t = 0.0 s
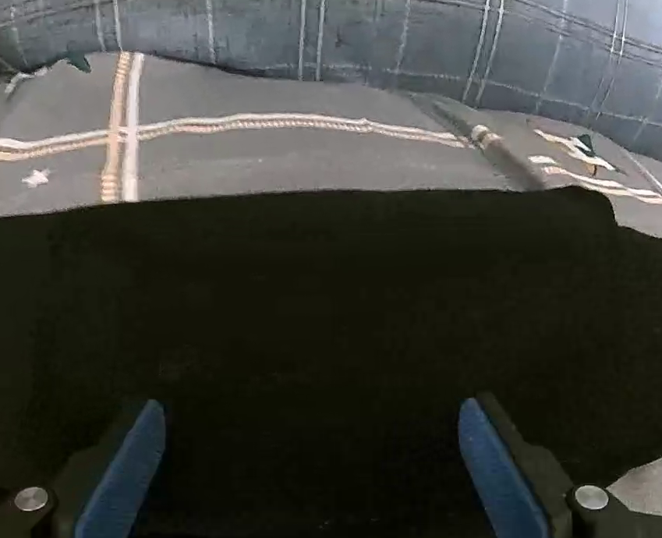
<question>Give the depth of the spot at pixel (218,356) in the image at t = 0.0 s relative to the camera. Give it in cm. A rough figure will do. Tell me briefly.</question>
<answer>Estimated at 13 cm.</answer>
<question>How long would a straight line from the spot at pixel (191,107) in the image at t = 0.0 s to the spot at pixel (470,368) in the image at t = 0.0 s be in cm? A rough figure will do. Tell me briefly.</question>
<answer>The distance is about 24 cm.</answer>
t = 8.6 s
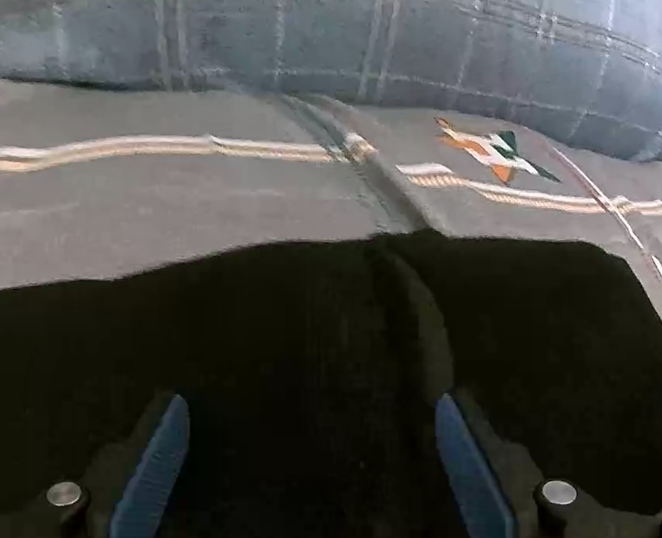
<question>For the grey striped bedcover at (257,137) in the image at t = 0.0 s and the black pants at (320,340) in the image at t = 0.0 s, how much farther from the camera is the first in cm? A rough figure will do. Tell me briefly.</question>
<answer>Around 13 cm deeper.</answer>
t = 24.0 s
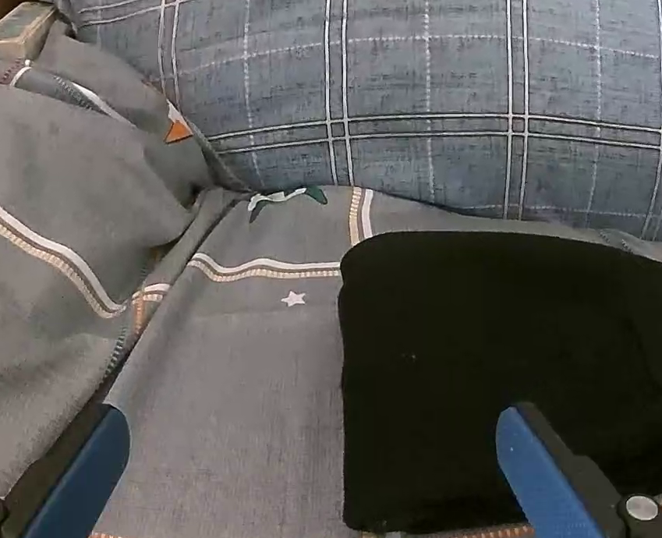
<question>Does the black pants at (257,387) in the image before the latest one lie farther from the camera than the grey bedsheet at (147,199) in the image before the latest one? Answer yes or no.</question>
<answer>no</answer>
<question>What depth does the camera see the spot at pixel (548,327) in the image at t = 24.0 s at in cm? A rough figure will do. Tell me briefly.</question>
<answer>Around 21 cm.</answer>
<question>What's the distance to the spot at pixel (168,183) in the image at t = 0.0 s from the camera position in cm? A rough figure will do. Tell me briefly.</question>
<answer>Maybe 23 cm.</answer>
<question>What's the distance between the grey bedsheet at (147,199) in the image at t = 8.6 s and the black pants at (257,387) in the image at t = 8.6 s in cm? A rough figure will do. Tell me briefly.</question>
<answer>13 cm</answer>
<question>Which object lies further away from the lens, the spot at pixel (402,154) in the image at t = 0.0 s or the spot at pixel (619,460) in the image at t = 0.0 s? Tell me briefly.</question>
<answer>That would be the spot at pixel (402,154) in the image at t = 0.0 s.</answer>
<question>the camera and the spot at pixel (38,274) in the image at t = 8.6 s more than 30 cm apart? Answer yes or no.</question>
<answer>no</answer>
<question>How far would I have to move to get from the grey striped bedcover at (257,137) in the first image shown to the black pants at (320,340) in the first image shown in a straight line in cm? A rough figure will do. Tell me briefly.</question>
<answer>roughly 17 cm</answer>
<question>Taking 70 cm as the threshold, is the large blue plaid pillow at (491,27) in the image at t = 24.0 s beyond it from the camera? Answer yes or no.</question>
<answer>no</answer>
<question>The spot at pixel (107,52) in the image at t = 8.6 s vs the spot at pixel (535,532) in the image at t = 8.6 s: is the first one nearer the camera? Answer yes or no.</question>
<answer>no</answer>
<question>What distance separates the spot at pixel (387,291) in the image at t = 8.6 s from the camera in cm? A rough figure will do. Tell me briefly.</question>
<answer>About 16 cm.</answer>
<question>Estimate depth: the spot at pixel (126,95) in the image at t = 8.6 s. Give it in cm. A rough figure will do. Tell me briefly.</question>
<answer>30 cm.</answer>
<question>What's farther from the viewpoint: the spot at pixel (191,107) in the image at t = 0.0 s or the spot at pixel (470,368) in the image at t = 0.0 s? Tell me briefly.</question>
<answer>The spot at pixel (191,107) in the image at t = 0.0 s, I'd say.</answer>
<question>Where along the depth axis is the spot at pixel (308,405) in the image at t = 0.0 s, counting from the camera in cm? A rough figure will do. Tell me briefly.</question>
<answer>Around 13 cm.</answer>
